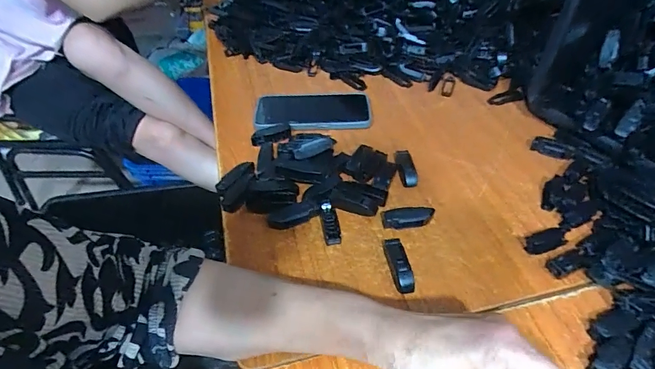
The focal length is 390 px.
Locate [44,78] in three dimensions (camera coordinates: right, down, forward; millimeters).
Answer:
(-602, -225, 826)

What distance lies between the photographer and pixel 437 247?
1.317 ft

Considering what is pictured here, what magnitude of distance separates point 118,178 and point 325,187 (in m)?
0.797

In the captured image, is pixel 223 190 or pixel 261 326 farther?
pixel 223 190

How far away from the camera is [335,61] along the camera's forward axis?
65.1cm

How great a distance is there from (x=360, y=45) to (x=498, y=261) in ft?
1.374

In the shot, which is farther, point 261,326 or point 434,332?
point 261,326

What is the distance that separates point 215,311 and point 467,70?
1.757 feet

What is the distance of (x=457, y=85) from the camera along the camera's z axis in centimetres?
62.4

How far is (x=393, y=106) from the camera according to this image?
22.97 inches

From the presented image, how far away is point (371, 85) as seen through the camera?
62.6 centimetres

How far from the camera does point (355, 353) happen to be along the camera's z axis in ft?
0.915

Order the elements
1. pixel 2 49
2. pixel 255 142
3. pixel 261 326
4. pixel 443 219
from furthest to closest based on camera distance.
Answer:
pixel 2 49, pixel 255 142, pixel 443 219, pixel 261 326

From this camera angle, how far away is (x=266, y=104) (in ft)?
1.887

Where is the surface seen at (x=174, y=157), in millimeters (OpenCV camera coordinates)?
(-318, -57, 809)

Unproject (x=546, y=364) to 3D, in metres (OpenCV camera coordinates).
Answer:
(0.137, 0.112, 0.242)

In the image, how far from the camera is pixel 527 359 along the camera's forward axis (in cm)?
24.4

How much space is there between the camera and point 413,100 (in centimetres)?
59.9

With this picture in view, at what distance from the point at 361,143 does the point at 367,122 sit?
4.2cm

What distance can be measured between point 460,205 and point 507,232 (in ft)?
0.180

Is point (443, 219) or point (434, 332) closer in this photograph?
point (434, 332)

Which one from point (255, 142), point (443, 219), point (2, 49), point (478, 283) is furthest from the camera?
point (2, 49)

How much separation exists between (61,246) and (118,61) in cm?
57.2
